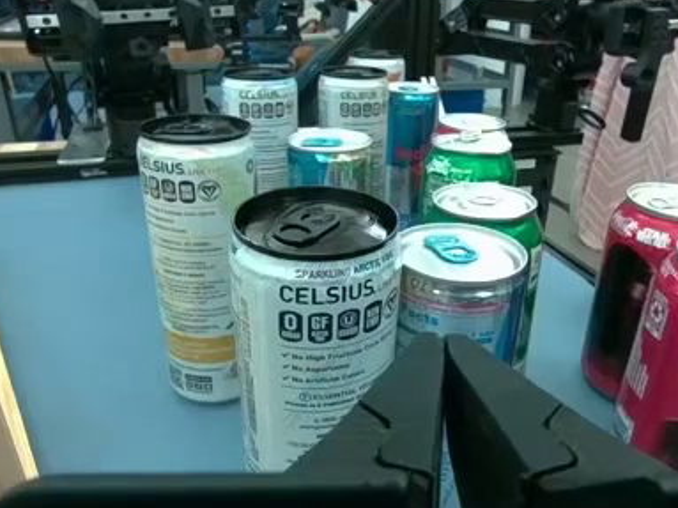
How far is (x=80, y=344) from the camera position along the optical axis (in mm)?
373

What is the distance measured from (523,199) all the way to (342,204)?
124mm

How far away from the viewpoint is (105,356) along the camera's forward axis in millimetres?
362

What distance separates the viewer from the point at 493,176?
15.27 inches

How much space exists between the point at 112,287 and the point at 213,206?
190 mm

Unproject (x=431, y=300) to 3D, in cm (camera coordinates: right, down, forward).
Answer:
(3.3, 1.6, 20.0)

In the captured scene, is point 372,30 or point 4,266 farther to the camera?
point 372,30

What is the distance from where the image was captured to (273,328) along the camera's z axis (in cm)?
19.4

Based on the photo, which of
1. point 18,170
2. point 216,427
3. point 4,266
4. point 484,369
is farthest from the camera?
point 18,170

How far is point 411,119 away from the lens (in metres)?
0.47

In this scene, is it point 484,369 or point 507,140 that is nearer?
point 484,369

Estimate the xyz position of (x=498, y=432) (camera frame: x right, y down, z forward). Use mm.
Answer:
(19, 22, 68)

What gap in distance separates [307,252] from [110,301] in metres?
0.28

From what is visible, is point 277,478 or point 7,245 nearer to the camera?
point 277,478

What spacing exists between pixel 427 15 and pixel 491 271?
1.927 feet

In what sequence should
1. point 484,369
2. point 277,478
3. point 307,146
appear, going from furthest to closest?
1. point 307,146
2. point 484,369
3. point 277,478

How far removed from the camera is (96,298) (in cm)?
42.3

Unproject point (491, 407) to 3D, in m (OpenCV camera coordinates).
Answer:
(0.020, 0.020, 0.072)

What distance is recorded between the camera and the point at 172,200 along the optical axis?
28.5 cm

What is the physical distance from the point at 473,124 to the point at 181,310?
0.838 ft

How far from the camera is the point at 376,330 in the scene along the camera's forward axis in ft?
0.65

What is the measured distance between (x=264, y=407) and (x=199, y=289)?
0.365 ft

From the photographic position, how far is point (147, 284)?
1.448 ft
